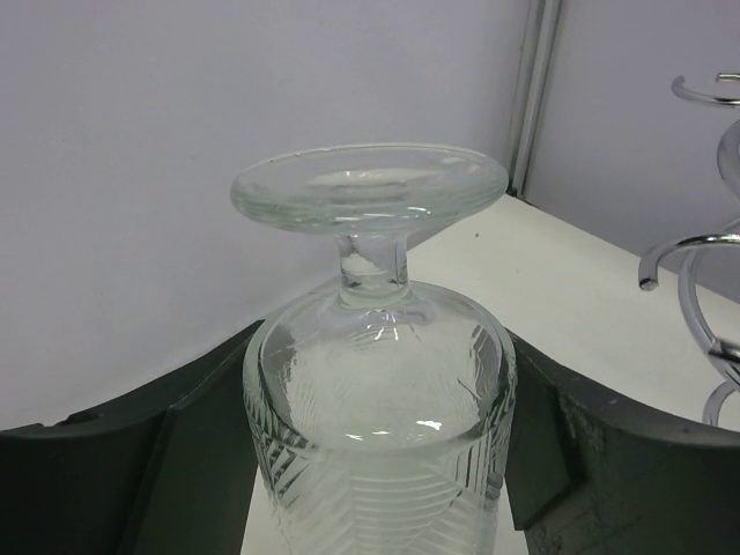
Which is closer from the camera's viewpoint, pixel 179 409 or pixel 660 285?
pixel 179 409

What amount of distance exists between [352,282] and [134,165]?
27.7cm

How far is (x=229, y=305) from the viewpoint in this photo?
1.384 feet

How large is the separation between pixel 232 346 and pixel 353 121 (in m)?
0.342

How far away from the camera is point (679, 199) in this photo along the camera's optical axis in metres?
0.485

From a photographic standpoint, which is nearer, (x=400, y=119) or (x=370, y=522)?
(x=370, y=522)

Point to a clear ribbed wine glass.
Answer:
(375, 382)

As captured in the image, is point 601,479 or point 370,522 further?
point 370,522

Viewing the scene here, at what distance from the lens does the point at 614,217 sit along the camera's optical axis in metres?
0.549

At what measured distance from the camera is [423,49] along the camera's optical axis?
17.08 inches

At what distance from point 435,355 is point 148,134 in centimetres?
29.3

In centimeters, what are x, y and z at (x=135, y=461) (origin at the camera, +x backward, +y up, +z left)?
(-6.6, -2.7, 3.6)

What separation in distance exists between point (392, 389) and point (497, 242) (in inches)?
17.28

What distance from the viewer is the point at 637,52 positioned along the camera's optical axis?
45.5 centimetres

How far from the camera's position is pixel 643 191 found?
1.675ft

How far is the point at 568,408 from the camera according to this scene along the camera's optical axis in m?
0.082

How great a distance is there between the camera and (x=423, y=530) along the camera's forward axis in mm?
101

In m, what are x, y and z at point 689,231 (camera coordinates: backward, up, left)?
(-0.491, 0.051, -0.345)
